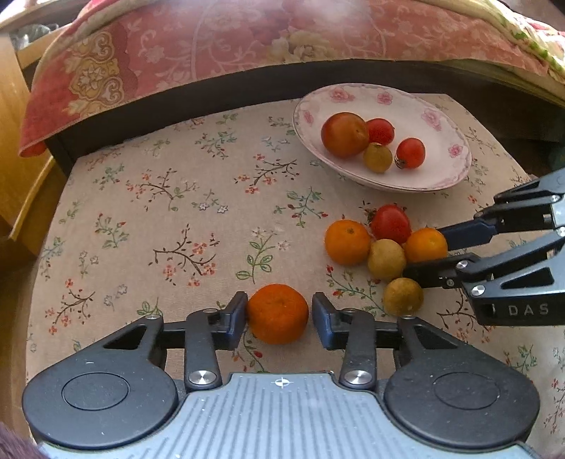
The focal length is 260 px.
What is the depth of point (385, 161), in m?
0.208
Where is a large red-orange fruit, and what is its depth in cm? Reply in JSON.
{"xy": [344, 134], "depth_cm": 20.4}
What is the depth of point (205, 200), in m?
0.220
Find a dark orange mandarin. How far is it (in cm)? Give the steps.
Position in the image: (277, 314)
Opposite edges: (277, 283), (277, 344)
Apparent size = 344 - 283 = 61 px
True size ~ 3.3 cm
Depth = focal length * true size / apparent size = 260 * 3.3 / 61 = 14.1 cm
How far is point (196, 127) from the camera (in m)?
0.286
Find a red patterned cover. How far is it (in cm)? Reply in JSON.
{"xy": [212, 46], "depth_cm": 23.7}
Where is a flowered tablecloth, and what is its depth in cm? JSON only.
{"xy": [177, 219], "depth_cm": 20.9}
